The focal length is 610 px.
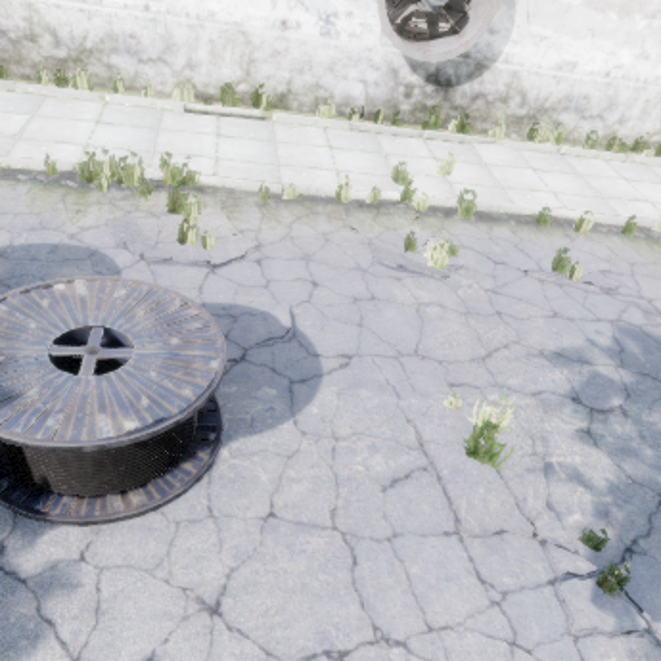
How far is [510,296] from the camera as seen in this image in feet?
27.1

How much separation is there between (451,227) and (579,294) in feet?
7.25

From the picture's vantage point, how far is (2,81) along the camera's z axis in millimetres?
11288

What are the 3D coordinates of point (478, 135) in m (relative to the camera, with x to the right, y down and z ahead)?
(3.11, -4.02, 13.42)

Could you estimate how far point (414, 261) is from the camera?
857 cm

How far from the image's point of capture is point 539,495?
541 cm

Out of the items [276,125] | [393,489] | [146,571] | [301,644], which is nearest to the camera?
[301,644]

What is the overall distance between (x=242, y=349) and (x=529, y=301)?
4004mm

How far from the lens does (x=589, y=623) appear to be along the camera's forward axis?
14.5ft

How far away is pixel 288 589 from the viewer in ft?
14.3

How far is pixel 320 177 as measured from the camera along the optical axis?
34.2ft

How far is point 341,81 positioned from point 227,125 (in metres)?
2.57

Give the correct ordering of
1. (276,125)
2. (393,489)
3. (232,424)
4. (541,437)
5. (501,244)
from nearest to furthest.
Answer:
(393,489) → (232,424) → (541,437) → (501,244) → (276,125)

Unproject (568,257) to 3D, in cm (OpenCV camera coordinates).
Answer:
(338, -99, 886)

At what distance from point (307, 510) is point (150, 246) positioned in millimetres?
4400

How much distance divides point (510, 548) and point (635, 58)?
38.6ft

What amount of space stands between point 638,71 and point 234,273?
406 inches

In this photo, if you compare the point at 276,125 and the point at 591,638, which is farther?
the point at 276,125

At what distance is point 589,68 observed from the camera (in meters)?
13.0

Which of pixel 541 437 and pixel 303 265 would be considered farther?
pixel 303 265

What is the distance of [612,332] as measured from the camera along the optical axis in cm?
791

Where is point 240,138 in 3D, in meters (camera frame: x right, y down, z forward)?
(-1.58, -3.29, 11.22)

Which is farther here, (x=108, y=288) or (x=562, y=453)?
(x=562, y=453)
